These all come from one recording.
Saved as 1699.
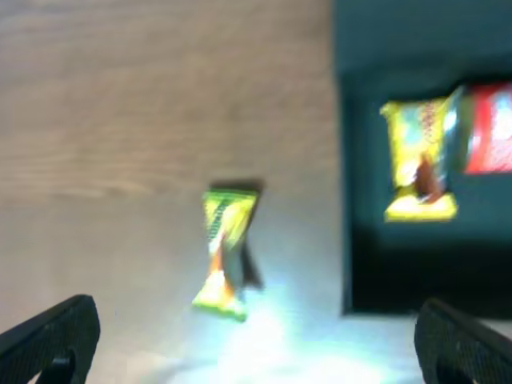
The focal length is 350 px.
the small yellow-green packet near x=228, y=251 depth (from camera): 0.33 m
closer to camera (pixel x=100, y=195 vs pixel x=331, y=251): pixel x=331, y=251
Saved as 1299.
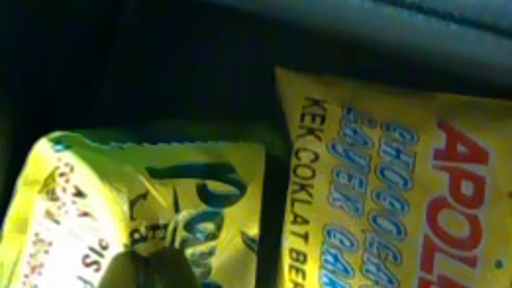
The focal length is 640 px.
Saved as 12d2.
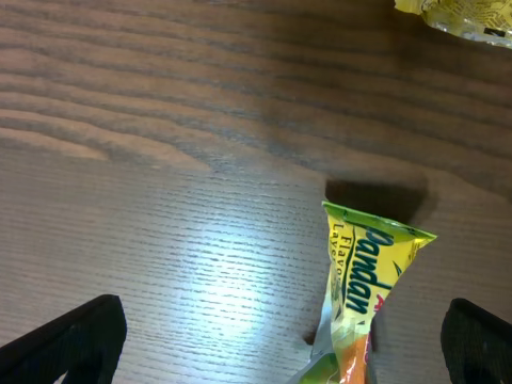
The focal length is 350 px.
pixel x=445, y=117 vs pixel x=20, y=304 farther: pixel x=20, y=304
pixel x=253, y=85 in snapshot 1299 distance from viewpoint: 0.14 m
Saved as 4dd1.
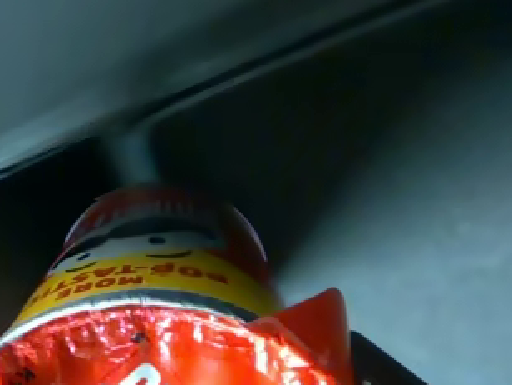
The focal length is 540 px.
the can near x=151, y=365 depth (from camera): 0.07 m
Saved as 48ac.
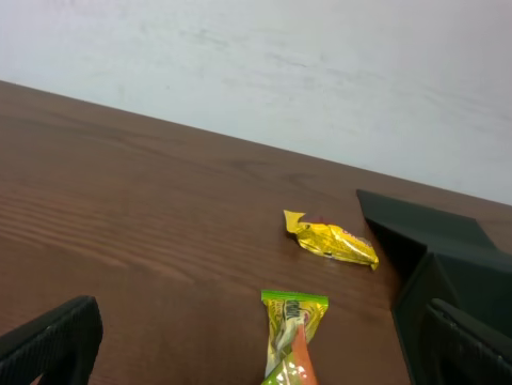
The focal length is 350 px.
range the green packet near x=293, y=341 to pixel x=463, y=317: 0.18 m
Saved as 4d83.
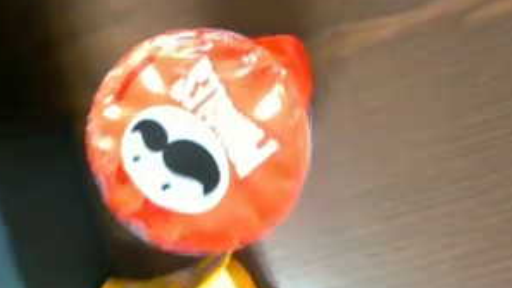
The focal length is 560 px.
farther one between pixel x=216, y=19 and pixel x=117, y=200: pixel x=216, y=19
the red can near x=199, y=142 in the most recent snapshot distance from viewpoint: 0.18 m
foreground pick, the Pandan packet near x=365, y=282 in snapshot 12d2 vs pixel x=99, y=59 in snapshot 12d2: the Pandan packet near x=365, y=282 in snapshot 12d2
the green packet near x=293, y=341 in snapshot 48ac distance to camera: 0.24 m
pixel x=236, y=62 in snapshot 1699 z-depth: 0.36 m
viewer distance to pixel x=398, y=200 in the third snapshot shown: 0.18 m
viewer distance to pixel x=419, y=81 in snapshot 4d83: 0.26 m
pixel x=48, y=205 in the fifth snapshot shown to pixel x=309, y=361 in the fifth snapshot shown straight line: 0.30 m
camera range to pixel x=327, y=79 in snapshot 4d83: 0.27 m
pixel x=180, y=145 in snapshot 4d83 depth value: 0.18 m
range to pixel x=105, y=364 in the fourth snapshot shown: 0.07 m
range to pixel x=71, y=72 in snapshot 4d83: 0.28 m
